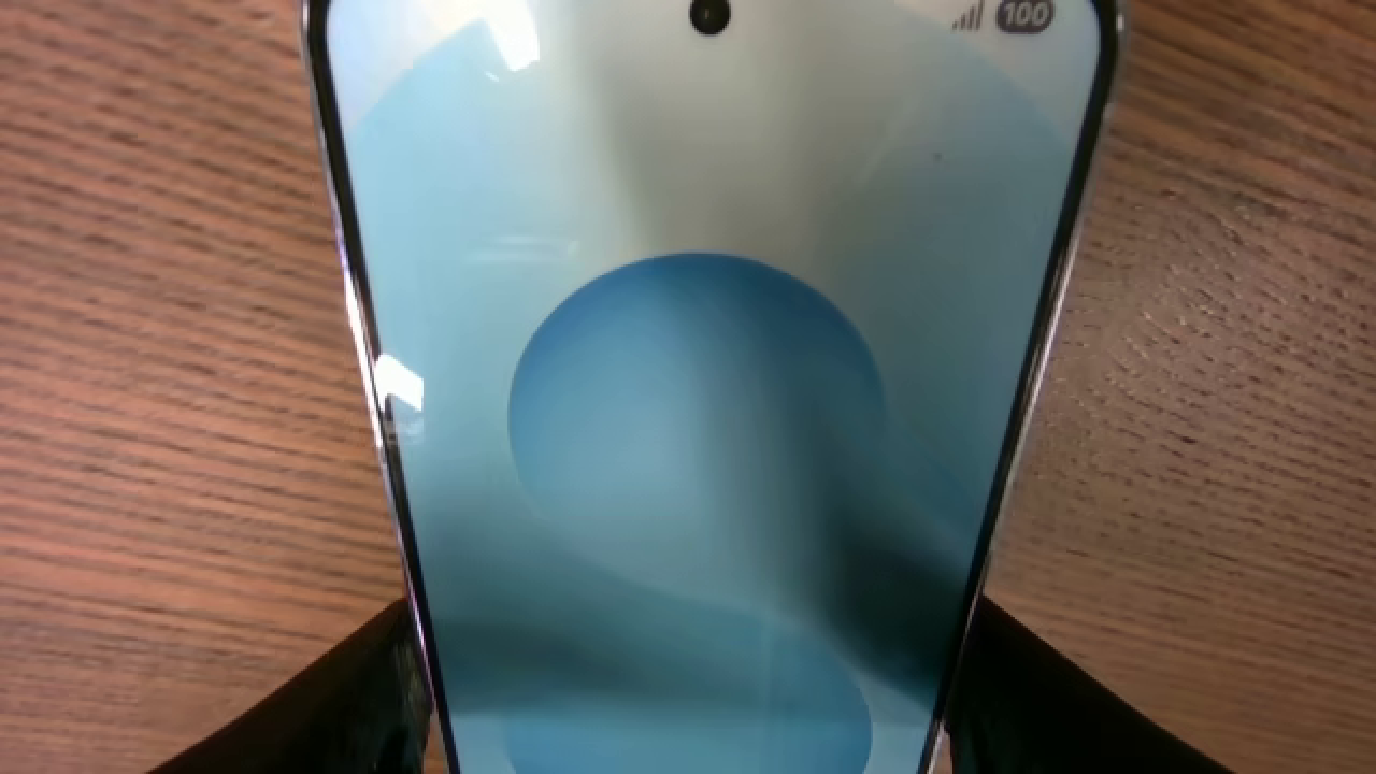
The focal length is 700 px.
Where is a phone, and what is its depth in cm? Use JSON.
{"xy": [704, 207], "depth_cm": 6.5}
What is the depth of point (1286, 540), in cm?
11.1
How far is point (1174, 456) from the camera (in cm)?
10.1
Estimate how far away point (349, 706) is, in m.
0.068
